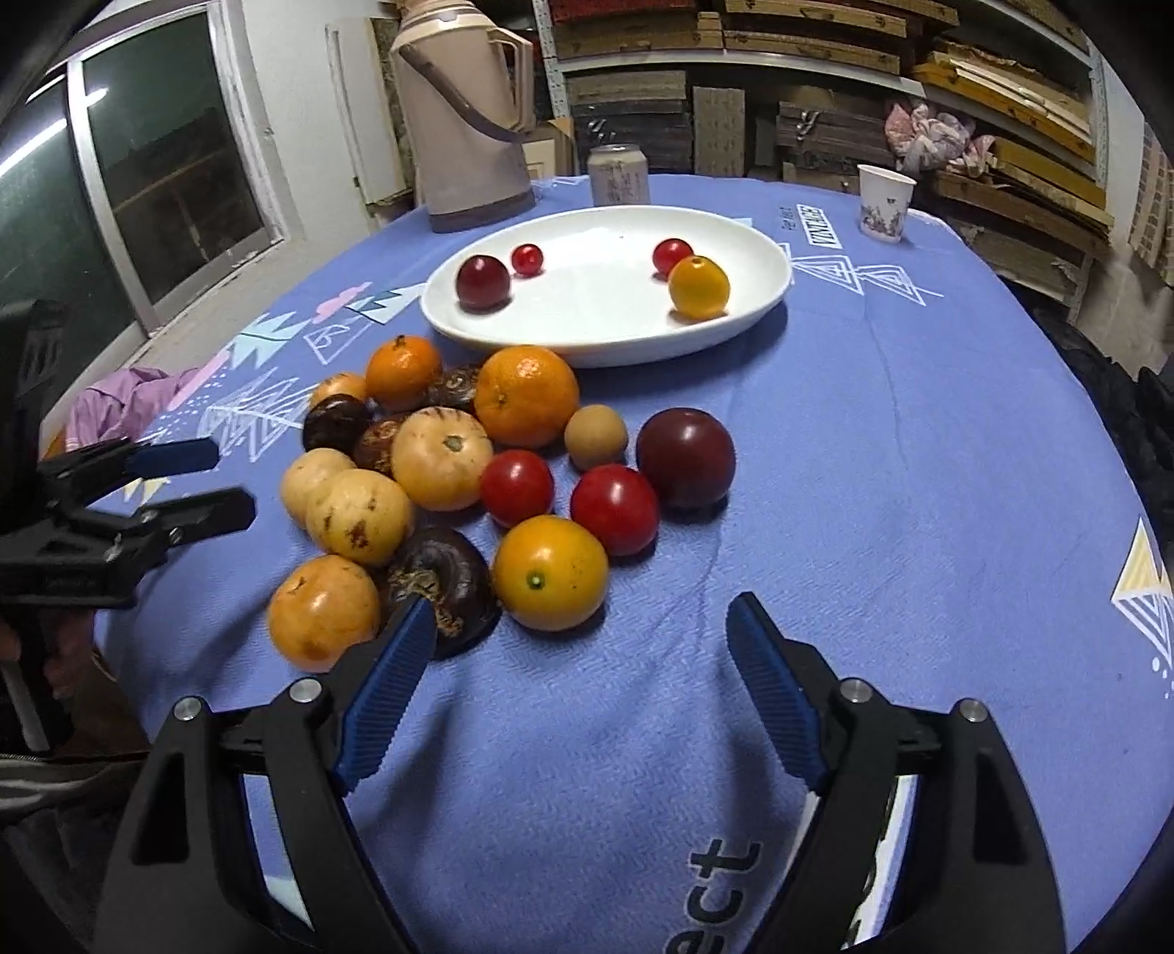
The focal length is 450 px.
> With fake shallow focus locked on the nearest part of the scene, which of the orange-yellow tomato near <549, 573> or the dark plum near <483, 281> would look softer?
the dark plum
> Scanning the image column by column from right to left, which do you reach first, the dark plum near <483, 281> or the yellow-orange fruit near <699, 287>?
the yellow-orange fruit
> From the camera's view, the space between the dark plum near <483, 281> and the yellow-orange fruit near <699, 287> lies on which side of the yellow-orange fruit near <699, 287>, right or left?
left
